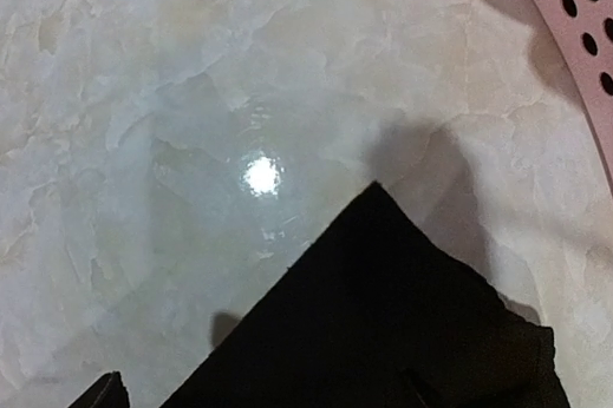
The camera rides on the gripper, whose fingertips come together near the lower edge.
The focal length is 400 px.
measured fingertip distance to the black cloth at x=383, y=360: 0.059 m.
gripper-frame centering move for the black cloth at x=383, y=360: Right 0.045 m; down 0.023 m.
